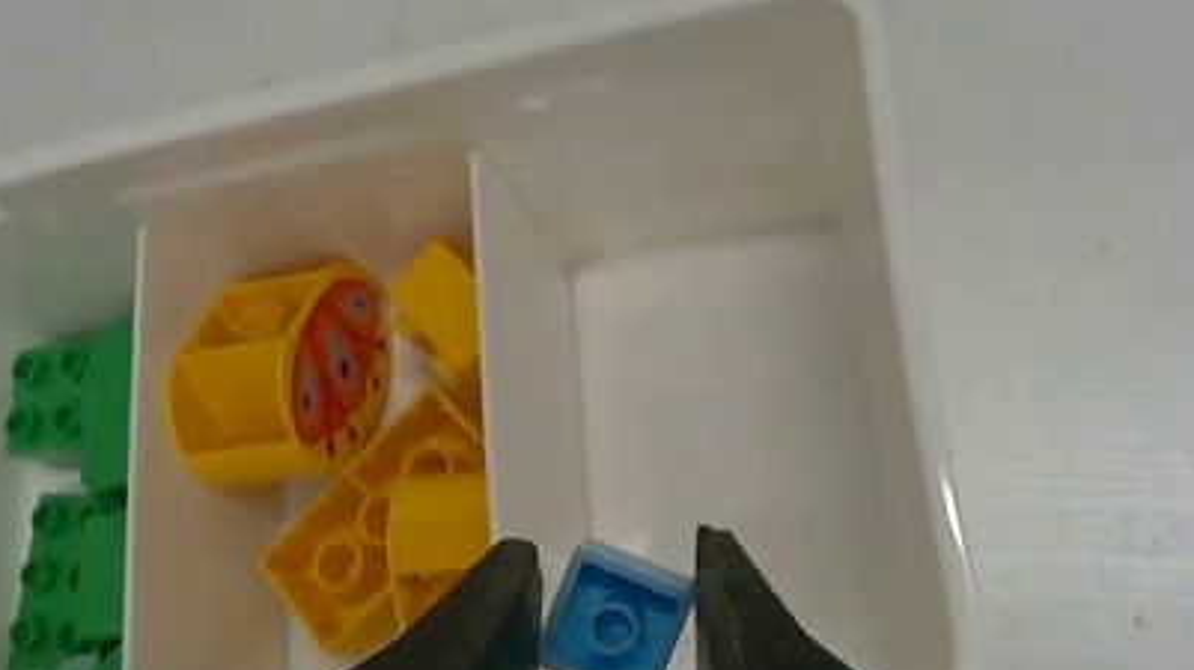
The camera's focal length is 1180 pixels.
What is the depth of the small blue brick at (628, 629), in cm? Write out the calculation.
True size ~ 1.6 cm
Edges: (554, 599), (673, 647)
Size in pixels = sqrt((673 - 554)**2 + (647 - 599)**2) = 128 px
Distance from the camera = focal length * true size / size in pixels = 1180 * 1.6 / 128 = 14.8 cm
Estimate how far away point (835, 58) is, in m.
0.225
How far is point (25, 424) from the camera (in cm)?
32.7
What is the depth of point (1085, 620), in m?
0.265
